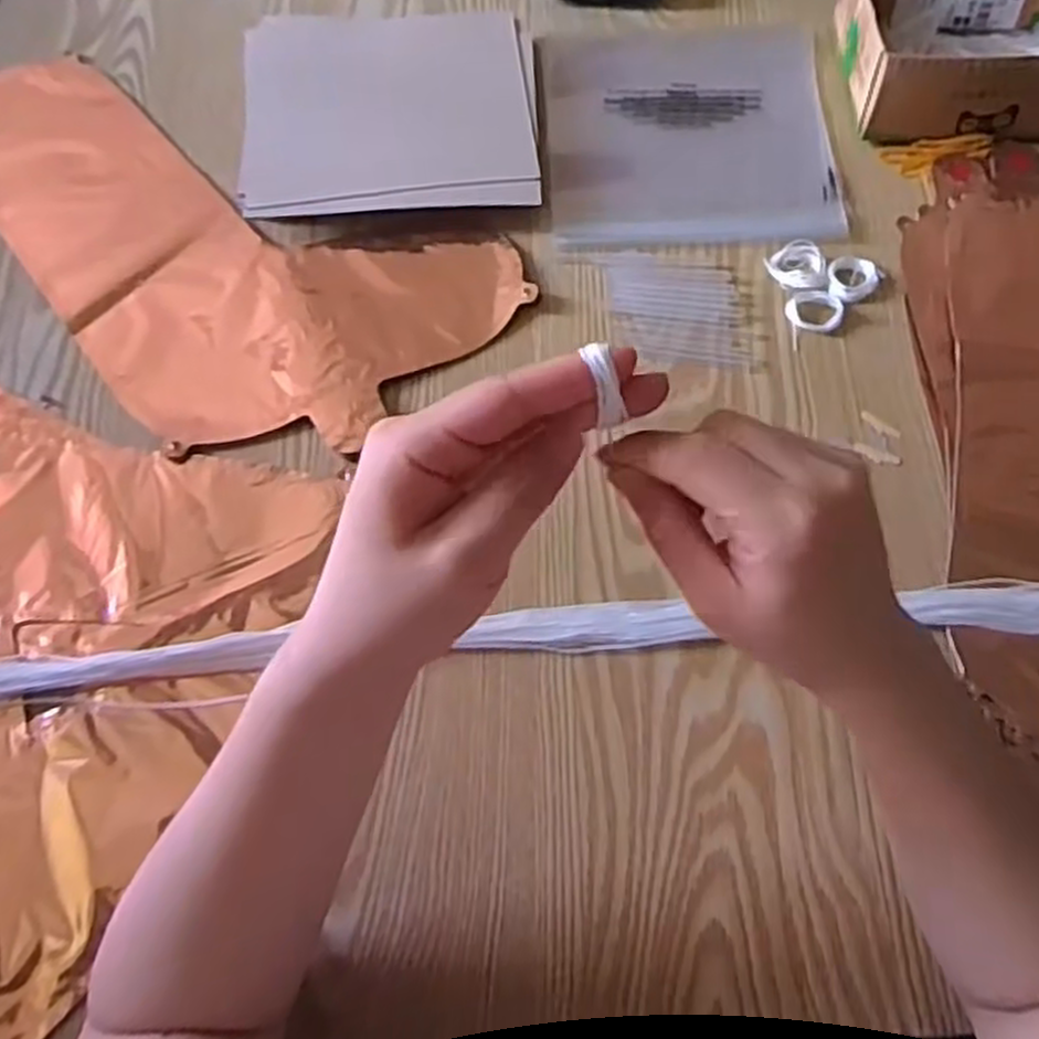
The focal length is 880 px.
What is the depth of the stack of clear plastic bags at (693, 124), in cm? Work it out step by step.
Opposite edges: (544, 140), (830, 141)
Real size ≈ 20.7 cm
Size in pixels = √((830 - 544)² + (141 - 140)²) = 286 px
Depth = focal length · real size / size in pixels = 880 · 20.7 / 286 = 63.7 cm
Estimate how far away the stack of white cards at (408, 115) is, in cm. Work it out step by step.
Opposite edges: (244, 113), (536, 108)
Real size ≈ 20.5 cm
Size in pixels = √((536 - 244)² + (113 - 108)²) = 292 px
Depth = focal length · real size / size in pixels = 880 · 20.5 / 292 = 61.8 cm
